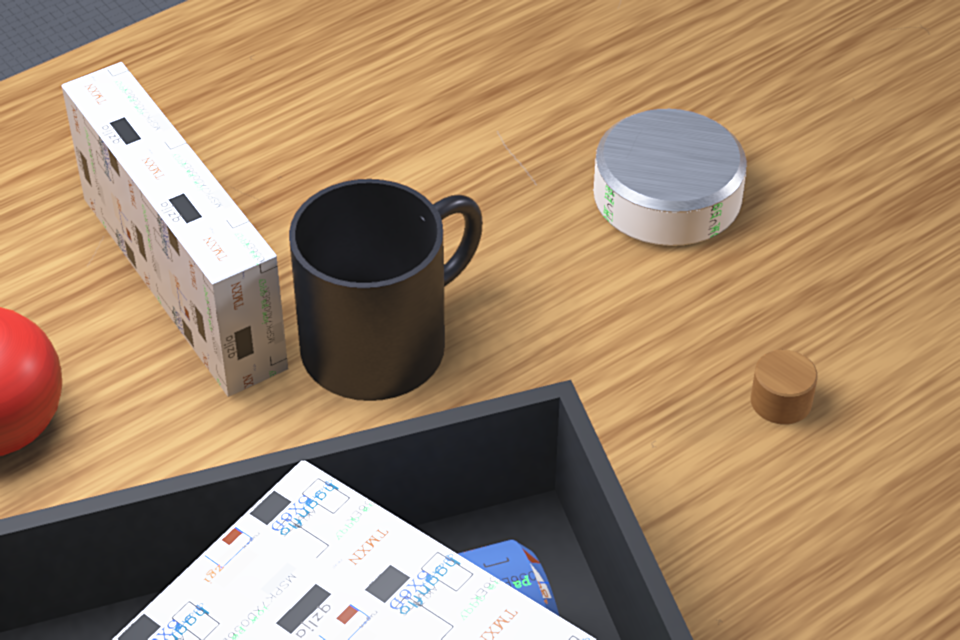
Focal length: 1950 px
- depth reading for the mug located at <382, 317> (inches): 38.4
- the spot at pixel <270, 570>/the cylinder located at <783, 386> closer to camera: spot at pixel <270, 570>
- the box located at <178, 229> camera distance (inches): 38.7
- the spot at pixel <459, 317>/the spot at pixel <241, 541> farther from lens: spot at pixel <459, 317>
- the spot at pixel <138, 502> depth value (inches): 34.7
